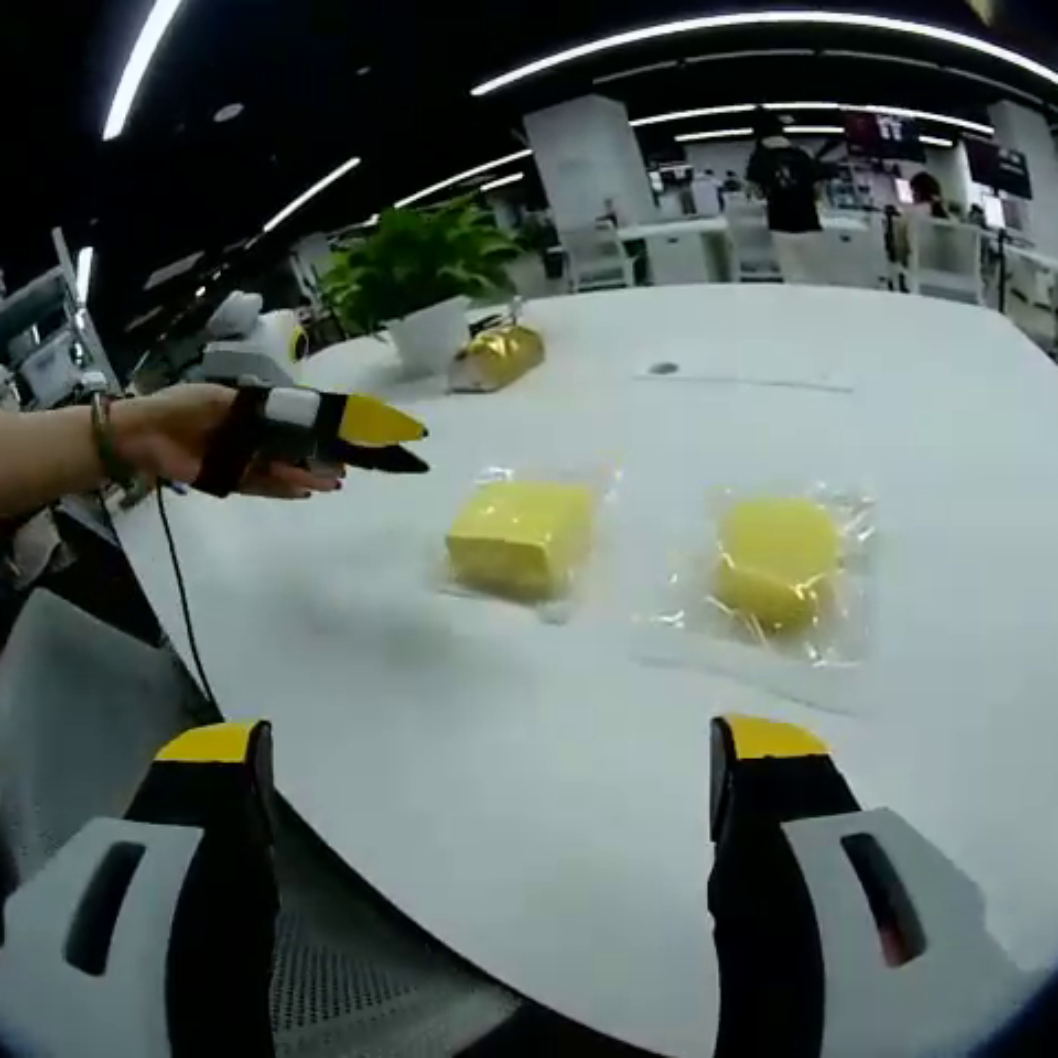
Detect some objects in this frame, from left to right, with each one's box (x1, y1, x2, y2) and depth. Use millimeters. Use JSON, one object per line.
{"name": "green potted plant", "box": [322, 201, 520, 375], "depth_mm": 703}
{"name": "yellow packaged sponge", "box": [445, 481, 595, 602], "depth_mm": 292}
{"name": "gold foil package", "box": [450, 324, 544, 392], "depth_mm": 649}
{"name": "white office chair", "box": [560, 223, 635, 293], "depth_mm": 2978}
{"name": "black monitor", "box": [646, 139, 688, 168], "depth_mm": 3836}
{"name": "yellow packaged sponge", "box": [716, 498, 840, 633], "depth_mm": 215}
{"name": "white office chair", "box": [727, 209, 782, 282], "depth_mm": 2218}

